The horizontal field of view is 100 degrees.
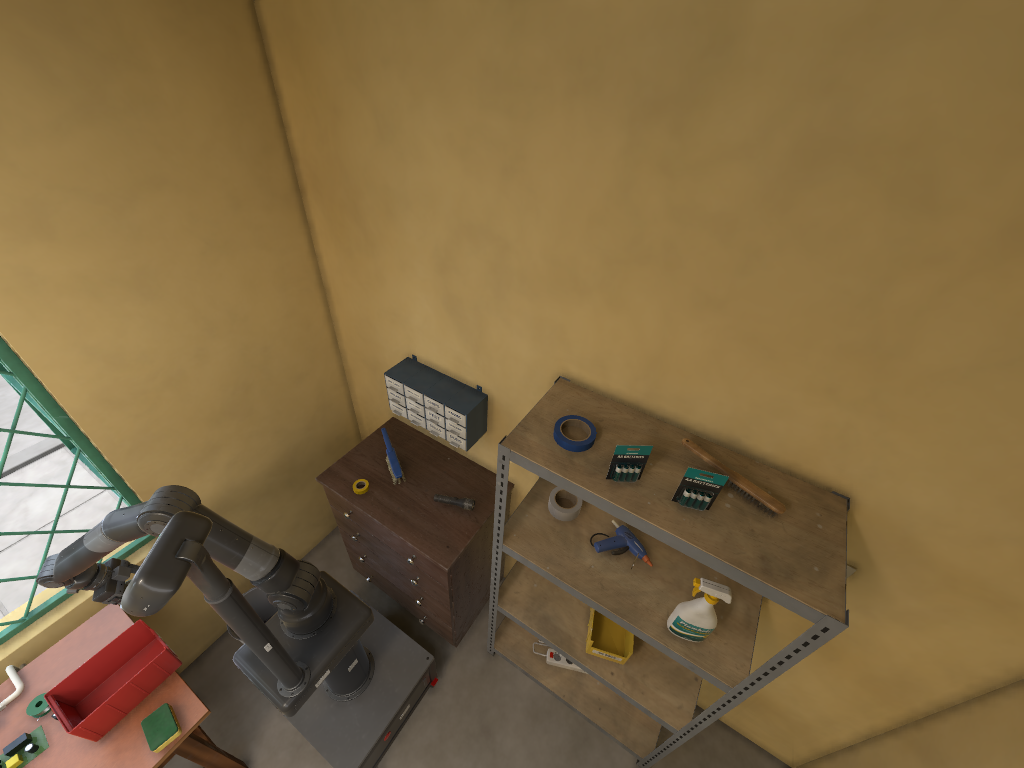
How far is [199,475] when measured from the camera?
1.65m

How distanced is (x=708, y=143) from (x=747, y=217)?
0.16 meters

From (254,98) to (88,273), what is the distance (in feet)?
2.30

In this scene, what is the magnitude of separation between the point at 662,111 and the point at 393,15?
2.311ft

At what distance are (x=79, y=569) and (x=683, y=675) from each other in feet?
6.17

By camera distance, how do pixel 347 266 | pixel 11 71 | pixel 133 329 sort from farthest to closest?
pixel 347 266
pixel 133 329
pixel 11 71

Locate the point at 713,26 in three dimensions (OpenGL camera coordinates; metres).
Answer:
(0.346, 0.614, -0.732)

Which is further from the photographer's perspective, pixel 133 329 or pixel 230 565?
pixel 133 329

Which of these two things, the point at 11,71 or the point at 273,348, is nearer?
the point at 11,71

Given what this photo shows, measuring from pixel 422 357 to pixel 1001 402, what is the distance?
1.56 metres

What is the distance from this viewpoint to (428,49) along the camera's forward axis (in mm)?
1023

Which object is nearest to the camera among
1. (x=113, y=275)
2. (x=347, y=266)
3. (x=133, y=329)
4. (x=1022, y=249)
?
(x=1022, y=249)

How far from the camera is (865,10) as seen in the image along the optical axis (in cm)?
63.4

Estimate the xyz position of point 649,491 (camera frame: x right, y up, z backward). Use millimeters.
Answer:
(331, -259, -1026)

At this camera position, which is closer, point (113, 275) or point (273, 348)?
point (113, 275)

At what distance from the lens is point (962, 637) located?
107.6 centimetres

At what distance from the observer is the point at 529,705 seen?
6.295 ft

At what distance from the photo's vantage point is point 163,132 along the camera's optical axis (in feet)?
3.84

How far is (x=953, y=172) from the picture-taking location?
26.43 inches

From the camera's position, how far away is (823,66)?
0.69 m

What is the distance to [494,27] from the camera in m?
0.92

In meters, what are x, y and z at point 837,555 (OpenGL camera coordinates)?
(0.706, -0.372, -0.925)

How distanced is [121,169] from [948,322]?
75.13 inches
